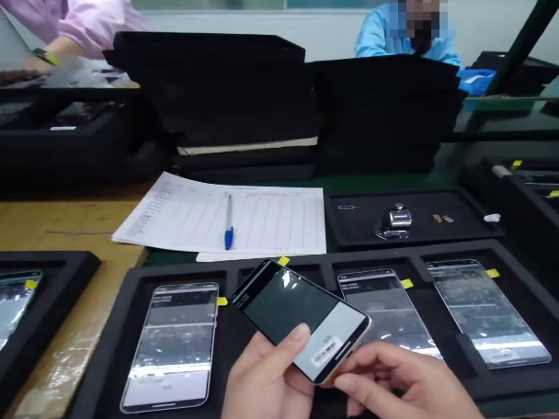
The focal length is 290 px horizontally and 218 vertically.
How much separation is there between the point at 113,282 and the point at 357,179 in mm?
481

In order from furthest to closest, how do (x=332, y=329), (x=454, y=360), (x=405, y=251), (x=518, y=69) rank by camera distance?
1. (x=518, y=69)
2. (x=405, y=251)
3. (x=454, y=360)
4. (x=332, y=329)

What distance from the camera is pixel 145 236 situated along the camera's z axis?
435 mm

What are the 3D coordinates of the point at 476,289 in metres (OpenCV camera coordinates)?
(0.241, 0.128, 0.324)

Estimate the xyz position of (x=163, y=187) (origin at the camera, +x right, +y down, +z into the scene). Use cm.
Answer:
(-19.6, -4.6, 53.1)

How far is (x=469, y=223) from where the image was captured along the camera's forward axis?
435 millimetres

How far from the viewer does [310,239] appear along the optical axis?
1.426 feet

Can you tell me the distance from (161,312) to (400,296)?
27.7 centimetres

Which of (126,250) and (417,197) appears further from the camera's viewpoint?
(417,197)

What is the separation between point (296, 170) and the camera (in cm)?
59.9

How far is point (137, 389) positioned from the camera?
0.849ft

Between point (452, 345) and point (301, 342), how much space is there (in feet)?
0.57

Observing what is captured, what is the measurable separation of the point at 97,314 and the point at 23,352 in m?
0.07

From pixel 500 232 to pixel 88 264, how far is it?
1.865 ft

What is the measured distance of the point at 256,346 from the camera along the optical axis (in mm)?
233

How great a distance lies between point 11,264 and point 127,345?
209 mm

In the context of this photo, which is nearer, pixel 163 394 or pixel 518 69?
pixel 163 394

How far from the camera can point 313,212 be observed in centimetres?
49.5

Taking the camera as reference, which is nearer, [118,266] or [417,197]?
[118,266]

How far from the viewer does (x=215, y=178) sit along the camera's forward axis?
0.58m

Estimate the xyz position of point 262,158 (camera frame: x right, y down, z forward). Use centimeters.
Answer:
(-2.9, -12.1, 56.3)

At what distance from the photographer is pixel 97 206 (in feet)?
1.71

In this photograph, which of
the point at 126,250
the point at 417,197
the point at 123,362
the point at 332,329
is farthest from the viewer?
the point at 417,197
